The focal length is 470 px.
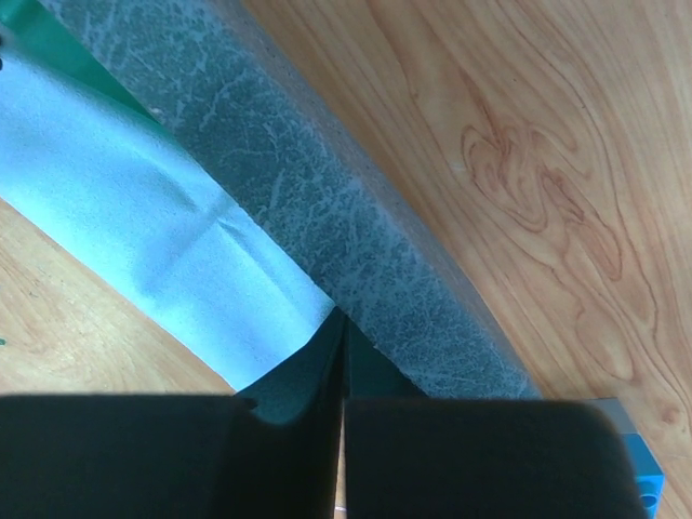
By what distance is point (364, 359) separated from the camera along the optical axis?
98 mm

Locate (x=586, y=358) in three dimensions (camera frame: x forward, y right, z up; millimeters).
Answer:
(187, 99, -41)

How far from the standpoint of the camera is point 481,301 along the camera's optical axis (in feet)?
0.566

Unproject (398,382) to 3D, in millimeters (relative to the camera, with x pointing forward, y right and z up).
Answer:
(87, 10, -23)

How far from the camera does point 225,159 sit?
0.075 meters

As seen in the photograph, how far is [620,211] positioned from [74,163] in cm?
17.9

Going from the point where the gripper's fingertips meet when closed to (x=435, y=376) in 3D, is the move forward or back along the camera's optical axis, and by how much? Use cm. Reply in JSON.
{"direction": "back", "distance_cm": 5.1}

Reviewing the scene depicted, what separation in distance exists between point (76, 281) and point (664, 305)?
8.95 inches

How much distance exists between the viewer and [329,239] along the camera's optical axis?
83 millimetres

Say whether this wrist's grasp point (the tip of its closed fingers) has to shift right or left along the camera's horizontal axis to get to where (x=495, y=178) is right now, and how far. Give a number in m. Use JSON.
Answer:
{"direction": "right", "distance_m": 0.050}

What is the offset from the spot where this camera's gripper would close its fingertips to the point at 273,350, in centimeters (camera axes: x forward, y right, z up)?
(2.3, -2.7, -1.5)

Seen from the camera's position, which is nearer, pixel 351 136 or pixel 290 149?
pixel 290 149

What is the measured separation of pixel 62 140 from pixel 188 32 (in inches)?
3.82

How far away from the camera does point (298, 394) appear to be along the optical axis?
8.0 centimetres

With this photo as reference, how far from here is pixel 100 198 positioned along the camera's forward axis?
0.150m

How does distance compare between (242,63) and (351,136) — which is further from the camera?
(351,136)

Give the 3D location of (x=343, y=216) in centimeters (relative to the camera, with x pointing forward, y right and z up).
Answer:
(8.3, 0.0, 0.8)

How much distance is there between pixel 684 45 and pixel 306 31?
0.365 ft

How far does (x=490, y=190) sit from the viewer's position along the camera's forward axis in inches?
6.13

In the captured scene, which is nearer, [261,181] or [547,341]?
[261,181]

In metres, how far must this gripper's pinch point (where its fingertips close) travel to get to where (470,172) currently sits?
0.063

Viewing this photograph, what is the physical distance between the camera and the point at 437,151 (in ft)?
0.494

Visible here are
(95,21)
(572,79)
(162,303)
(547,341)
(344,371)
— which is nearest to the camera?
(95,21)

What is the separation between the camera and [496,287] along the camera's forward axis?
0.569 ft

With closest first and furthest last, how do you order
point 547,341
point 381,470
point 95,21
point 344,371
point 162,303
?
point 381,470, point 95,21, point 344,371, point 162,303, point 547,341

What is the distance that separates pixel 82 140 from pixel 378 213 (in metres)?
0.107
